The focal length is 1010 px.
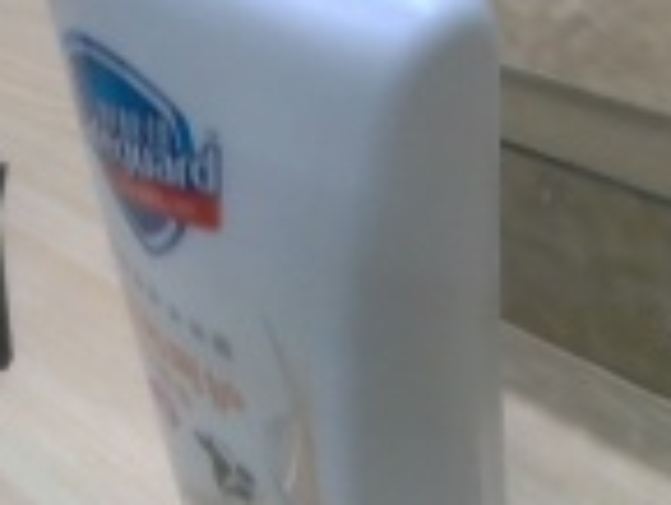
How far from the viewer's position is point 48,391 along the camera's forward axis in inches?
13.75

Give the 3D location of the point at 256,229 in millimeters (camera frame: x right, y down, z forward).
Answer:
(-12, -4, 150)

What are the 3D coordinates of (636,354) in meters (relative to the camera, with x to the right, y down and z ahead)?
(0.091, 0.030, 0.315)

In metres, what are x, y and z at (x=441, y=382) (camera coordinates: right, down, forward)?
(0.017, 0.021, 0.168)

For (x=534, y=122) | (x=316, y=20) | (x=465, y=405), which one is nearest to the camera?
(x=316, y=20)

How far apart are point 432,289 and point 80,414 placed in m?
0.217

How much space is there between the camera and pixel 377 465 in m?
0.174

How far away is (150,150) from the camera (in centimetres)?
15.5

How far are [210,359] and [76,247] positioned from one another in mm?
246

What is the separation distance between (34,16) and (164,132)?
48.2 cm

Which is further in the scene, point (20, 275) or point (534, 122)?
point (534, 122)

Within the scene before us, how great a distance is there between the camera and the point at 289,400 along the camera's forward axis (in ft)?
0.558

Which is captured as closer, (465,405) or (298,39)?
(298,39)

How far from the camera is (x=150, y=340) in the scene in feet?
0.651

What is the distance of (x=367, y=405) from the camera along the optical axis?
16.4cm

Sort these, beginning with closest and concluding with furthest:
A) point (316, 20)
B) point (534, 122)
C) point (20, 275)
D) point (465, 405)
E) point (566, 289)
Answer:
point (316, 20)
point (465, 405)
point (566, 289)
point (20, 275)
point (534, 122)

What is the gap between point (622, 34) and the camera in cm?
43.0

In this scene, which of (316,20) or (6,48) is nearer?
(316,20)

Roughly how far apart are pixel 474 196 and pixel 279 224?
0.029 m

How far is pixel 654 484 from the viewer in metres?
0.298

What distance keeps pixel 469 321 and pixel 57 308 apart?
253mm

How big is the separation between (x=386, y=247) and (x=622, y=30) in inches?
12.68

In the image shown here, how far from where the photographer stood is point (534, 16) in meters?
0.457
